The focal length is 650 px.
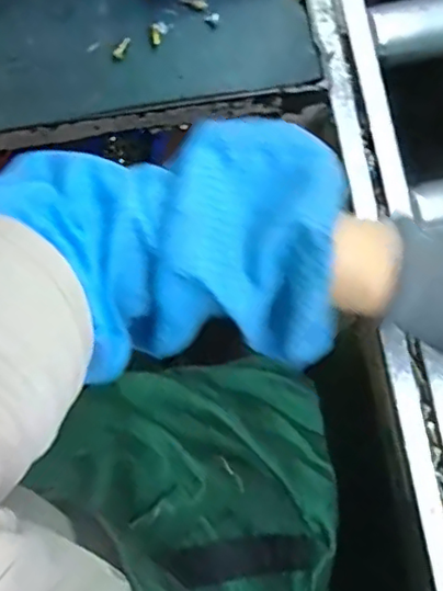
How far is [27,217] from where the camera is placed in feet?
0.961

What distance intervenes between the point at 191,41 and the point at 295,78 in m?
0.082

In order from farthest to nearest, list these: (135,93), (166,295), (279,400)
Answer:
(279,400) > (135,93) > (166,295)

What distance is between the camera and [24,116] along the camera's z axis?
44.7 centimetres

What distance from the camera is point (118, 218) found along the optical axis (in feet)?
1.015

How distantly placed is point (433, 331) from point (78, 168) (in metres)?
0.188

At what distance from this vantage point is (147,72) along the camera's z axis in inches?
17.85

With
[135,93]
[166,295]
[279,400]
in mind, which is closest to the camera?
[166,295]

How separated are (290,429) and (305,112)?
25.5 centimetres

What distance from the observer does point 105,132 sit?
1.572 feet

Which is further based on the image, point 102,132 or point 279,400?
point 279,400

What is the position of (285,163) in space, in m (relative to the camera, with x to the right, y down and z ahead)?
(0.032, -0.066, 0.319)

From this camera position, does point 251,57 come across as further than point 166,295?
Yes

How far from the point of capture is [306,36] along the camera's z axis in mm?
449

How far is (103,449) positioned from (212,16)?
0.313 meters

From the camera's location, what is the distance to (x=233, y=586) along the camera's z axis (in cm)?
49.3

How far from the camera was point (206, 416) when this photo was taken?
1.707 ft

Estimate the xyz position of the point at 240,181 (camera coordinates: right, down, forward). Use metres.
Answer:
(0.009, -0.057, 0.319)

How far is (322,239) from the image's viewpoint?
29.5 cm

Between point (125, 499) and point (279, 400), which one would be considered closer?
point (125, 499)

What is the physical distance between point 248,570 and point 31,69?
0.397 m

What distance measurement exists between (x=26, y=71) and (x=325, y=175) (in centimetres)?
26.0

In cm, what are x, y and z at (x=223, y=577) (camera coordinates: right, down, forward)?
(0.1, 19.4, 49.1)
